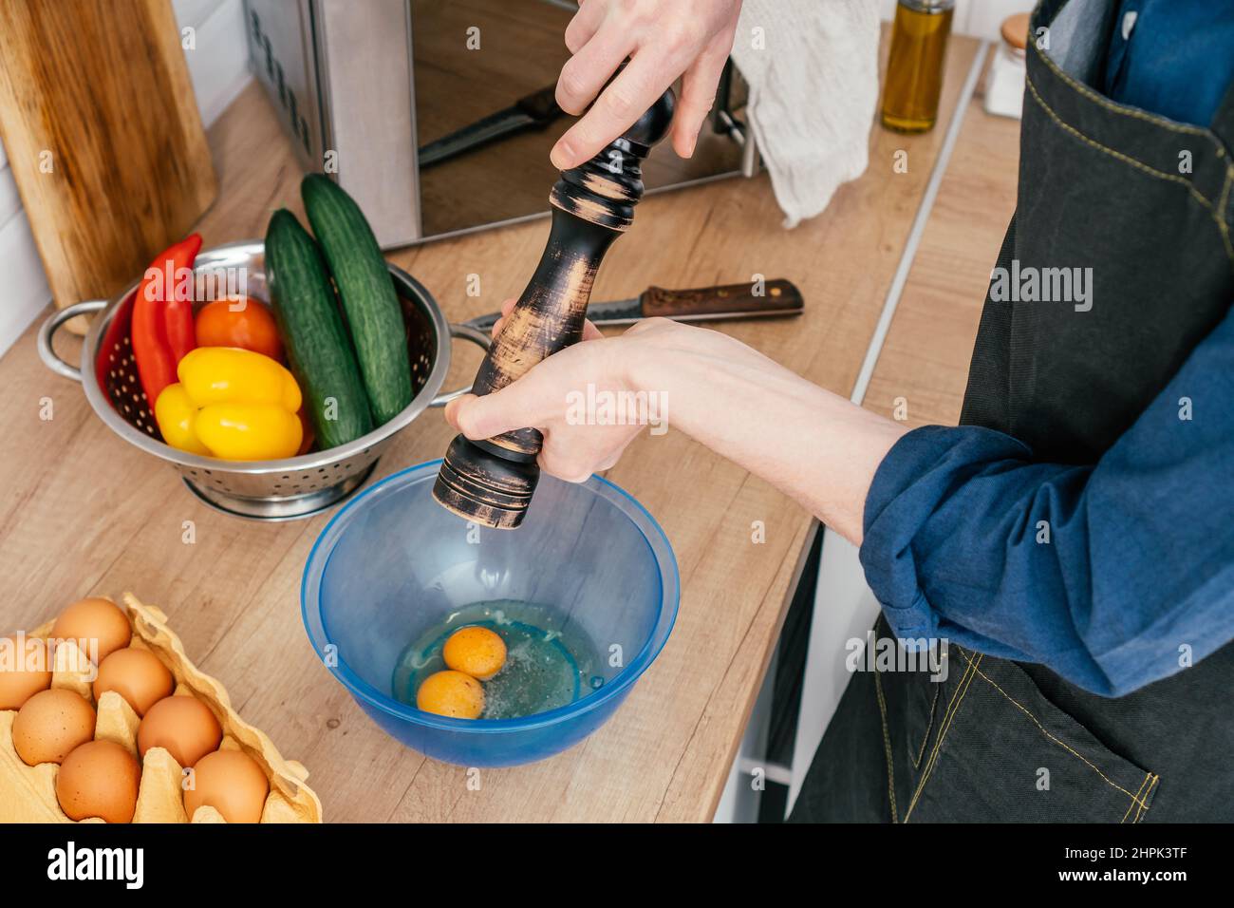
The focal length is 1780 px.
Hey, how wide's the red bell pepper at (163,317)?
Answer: Roughly 1.5 in
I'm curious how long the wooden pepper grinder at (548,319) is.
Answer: Roughly 10.1 in
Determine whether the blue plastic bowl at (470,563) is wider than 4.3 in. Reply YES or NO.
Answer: YES
